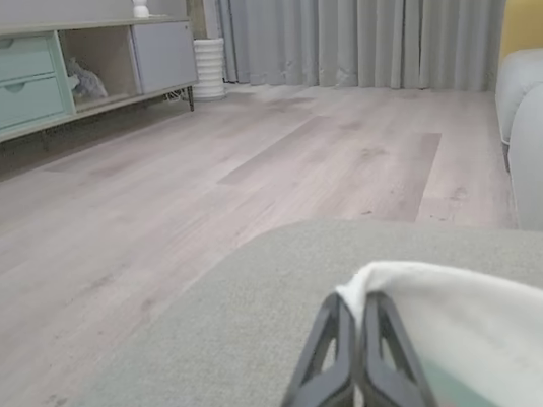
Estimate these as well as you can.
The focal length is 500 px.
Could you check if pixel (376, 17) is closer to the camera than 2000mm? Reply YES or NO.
NO
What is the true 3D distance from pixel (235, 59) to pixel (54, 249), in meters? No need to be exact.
2.98m
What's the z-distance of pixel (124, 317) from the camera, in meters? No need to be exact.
1.04m
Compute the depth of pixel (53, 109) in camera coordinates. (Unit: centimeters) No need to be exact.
215cm
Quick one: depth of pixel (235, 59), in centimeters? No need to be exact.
408cm
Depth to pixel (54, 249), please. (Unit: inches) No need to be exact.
54in
